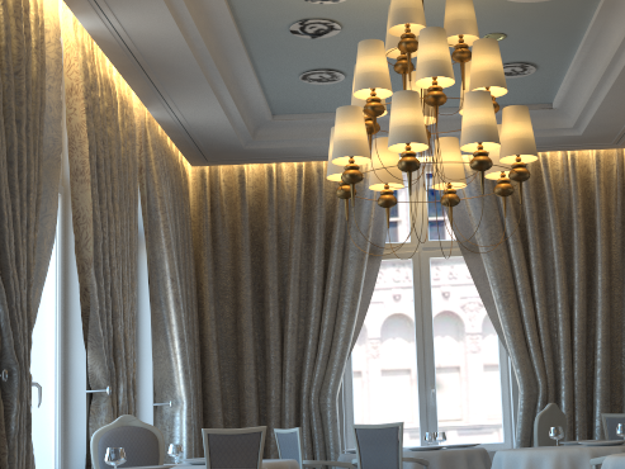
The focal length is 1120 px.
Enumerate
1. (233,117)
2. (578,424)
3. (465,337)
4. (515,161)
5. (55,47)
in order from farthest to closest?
(465,337), (578,424), (233,117), (55,47), (515,161)

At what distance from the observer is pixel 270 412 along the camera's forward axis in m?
12.1

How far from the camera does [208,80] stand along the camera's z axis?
9.80 meters

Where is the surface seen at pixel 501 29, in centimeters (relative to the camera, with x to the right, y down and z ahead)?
(159, -172, 938)

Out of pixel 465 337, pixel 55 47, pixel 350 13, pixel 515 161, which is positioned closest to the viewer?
pixel 515 161

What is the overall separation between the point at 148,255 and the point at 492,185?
13.1 ft

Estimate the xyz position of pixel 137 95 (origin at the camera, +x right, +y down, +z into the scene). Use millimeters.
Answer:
(-1534, -1223, 10124)

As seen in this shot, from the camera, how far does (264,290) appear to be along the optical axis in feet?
40.9

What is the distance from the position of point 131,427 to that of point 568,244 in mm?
6226

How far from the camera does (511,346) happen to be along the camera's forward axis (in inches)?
472

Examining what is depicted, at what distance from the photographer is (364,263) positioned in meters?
12.4

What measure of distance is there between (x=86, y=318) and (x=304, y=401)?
3913 millimetres

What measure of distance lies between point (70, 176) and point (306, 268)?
14.4 feet

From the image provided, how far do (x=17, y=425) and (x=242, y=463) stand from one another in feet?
7.13

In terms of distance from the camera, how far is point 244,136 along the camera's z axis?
11756 mm

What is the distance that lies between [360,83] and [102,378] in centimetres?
323

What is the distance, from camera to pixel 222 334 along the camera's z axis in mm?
12615

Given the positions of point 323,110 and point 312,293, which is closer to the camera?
point 323,110

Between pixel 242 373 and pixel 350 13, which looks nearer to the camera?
pixel 350 13

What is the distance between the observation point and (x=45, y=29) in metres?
8.13

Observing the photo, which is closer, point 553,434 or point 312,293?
point 553,434

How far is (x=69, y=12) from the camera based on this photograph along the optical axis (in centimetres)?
860

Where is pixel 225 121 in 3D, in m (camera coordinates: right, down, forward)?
(-0.83, -1.09, 10.98)
